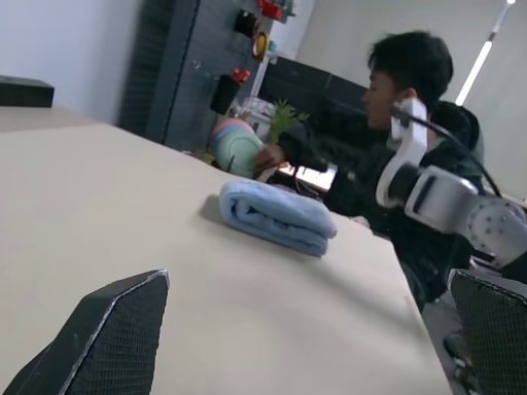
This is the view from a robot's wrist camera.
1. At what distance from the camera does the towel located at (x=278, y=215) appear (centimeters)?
Roughly 51.8 centimeters
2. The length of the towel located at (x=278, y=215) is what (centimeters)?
Roughly 15.6 centimeters
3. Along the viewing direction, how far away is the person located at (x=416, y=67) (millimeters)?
Roughly 900 millimeters
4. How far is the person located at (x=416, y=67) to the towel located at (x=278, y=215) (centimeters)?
Roughly 61.2 centimeters
